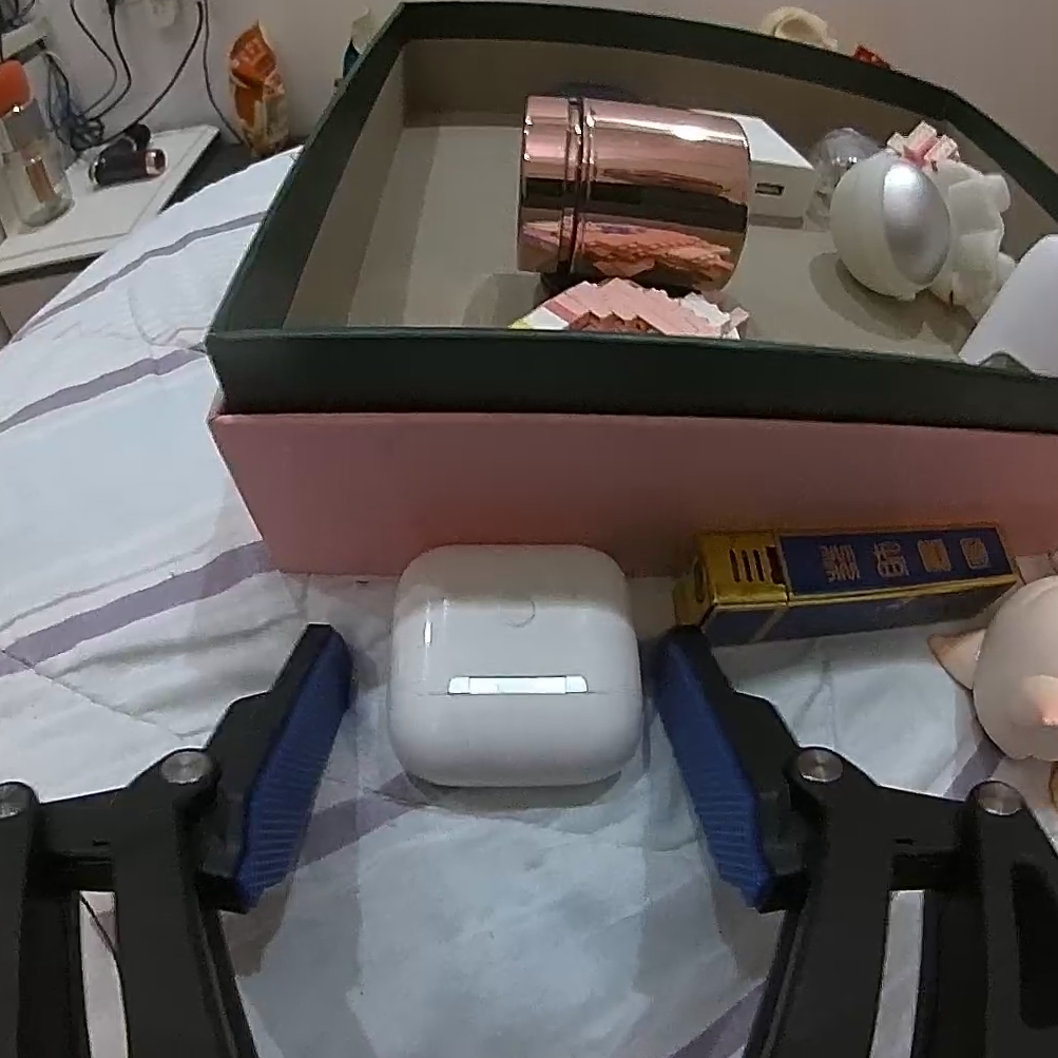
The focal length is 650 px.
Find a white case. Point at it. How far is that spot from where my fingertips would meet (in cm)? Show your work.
Where the fingertips would meet: pixel (494, 641), depth ≈ 13.1 cm
White case: pixel (514, 675), depth ≈ 9.7 cm
Ahead = object depth - fingertip depth = 9.7 - 13.1 = -3.4 cm
Right of the fingertips ≈ 0.3 cm
Down from the fingertips ≈ -0.3 cm
Distance = √(ahead² + right² + down²) = √((-3.4)² + 0.3² + (-0.3)²) = 3.4 cm
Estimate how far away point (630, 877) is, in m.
0.090
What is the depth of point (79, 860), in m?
0.060
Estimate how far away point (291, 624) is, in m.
0.117
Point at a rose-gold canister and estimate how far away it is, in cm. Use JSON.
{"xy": [626, 190], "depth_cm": 13.0}
